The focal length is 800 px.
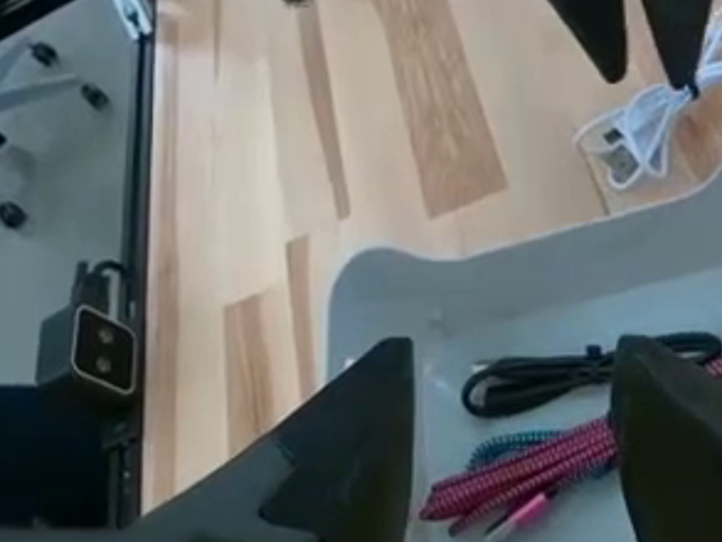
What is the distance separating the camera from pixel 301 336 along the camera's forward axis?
440 millimetres

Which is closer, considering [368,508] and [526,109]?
[368,508]

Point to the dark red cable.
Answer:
(585, 452)

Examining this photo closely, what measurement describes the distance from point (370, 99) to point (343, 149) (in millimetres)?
39

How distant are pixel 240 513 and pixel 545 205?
1.185ft

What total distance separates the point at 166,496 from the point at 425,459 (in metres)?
0.15

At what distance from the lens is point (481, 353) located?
1.241 ft

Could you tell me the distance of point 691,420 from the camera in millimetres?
76

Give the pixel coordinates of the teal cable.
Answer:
(506, 447)

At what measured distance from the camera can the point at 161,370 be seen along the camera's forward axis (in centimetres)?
48.0

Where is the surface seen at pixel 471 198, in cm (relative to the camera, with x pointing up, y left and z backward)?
(4.0, -6.1, -43.0)

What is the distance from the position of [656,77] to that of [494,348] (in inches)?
6.72

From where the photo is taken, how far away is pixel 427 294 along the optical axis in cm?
36.3

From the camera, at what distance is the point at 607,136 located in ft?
1.32

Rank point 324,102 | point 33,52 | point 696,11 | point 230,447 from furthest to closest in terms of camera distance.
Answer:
point 33,52, point 324,102, point 230,447, point 696,11

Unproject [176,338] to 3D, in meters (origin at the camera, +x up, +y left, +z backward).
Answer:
(-0.040, 0.108, -0.488)

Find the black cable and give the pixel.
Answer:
(590, 373)

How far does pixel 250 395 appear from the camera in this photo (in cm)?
43.8

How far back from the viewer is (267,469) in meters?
0.07

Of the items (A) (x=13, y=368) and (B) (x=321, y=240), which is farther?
(A) (x=13, y=368)
